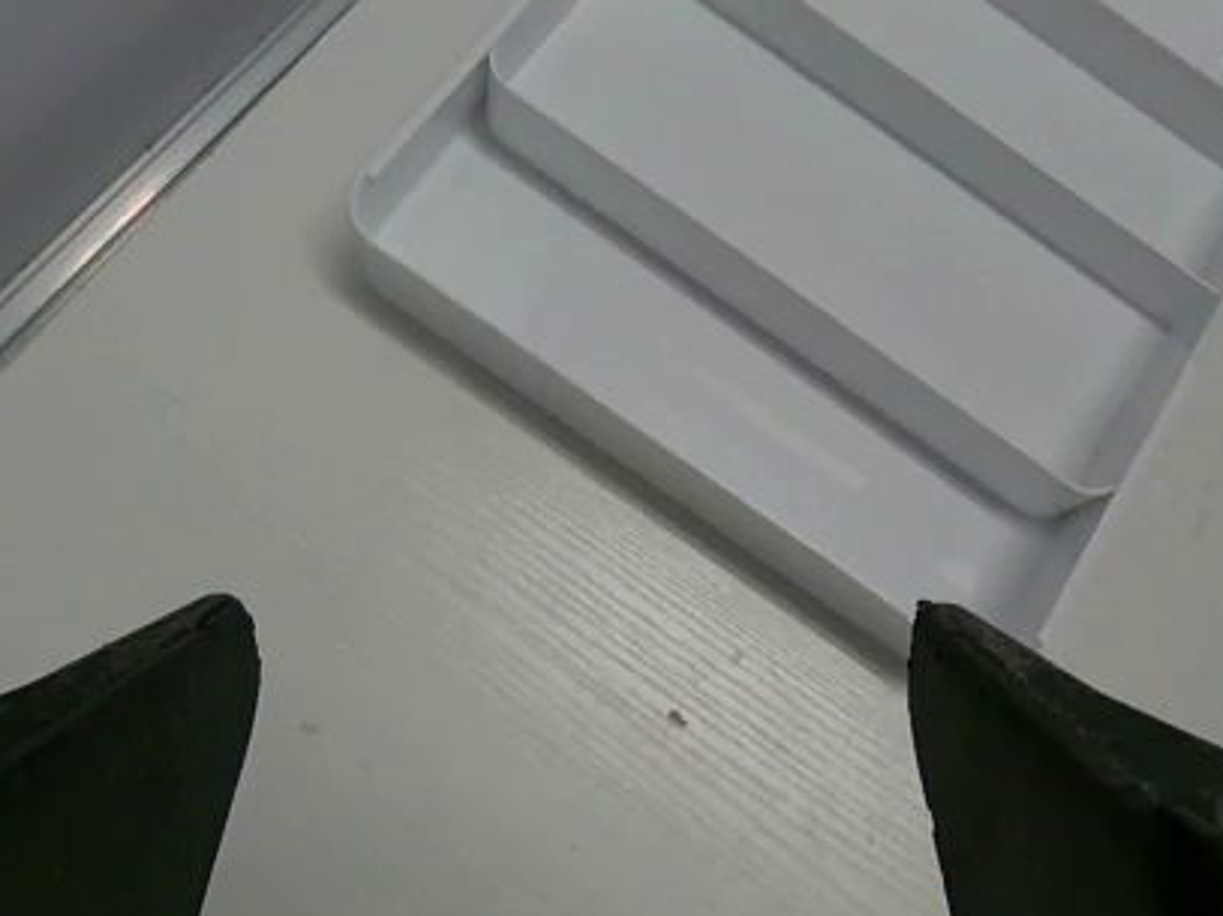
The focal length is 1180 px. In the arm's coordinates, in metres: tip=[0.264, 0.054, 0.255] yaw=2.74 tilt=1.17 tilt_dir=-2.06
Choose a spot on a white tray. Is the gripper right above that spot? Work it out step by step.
White tray: pixel (933, 76)
Where the gripper would land: (468, 746)
Offset right in the picture ≈ 0.173 m
Offset up in the picture ≈ 0.263 m
Picture right, in the arm's axes = (cos(yaw), sin(yaw)) = (cos(2.74), sin(2.74)) = (-0.920, 0.391)
Picture up, in the arm's axes = (-sin(yaw), cos(yaw)) = (-0.391, -0.920)
Move = offset right × picture right + offset up × picture up = 0.173 × (-0.920, 0.391) + 0.263 × (-0.391, -0.920) = (-0.262, -0.174) m
Goal = tip + move = (0.264, 0.054) + (-0.262, -0.174) = (0.002, -0.120) m
Length of the move = √((-0.262)² + (-0.174)²) = 0.315 m
Lined up (within 0.02 m)? 0.315 ≥ 0.02, so no
